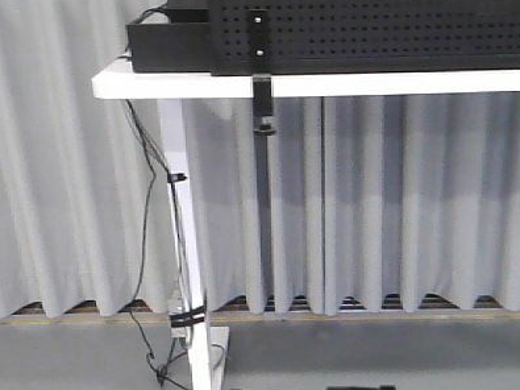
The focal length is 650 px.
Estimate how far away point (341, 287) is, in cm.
196.3
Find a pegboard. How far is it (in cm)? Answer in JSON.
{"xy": [329, 25], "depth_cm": 97.7}
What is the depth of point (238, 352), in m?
1.84
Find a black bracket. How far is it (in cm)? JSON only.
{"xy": [260, 19], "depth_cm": 96.8}
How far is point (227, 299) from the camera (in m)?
2.01
